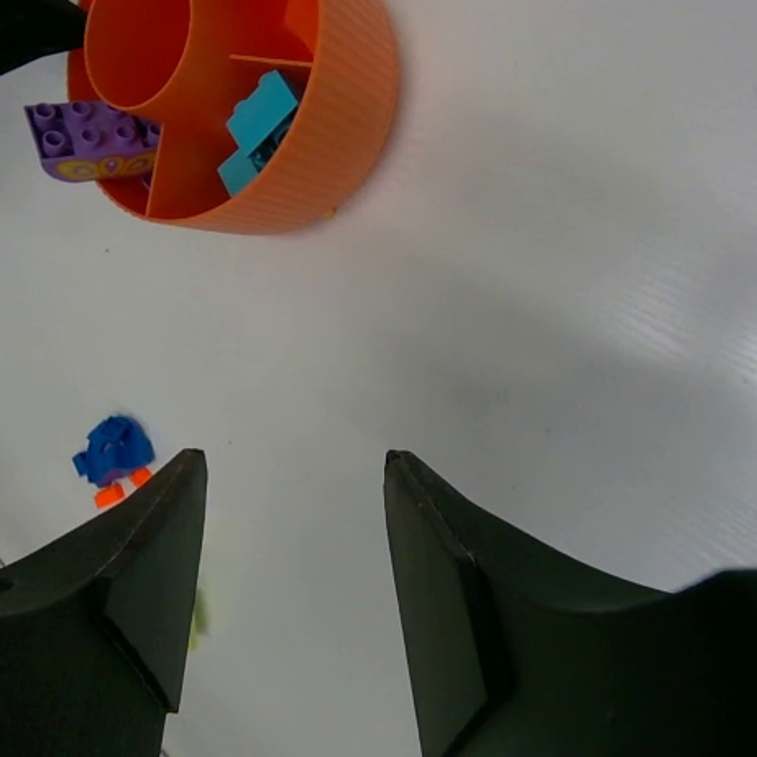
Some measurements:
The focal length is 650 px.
To get the purple brick at [87, 140] out of the picture by the longest sideways route, do I slide it right or left?
right
If each half of the frame held a separate inventory, which half's inventory, left or right, would contain the blue lego at [117, 452]?
left
Suppose both were swapped for identical balls at the same spots. Which ball would appear tinier, the purple brick at [87, 140] or the blue lego at [117, 452]?
the blue lego
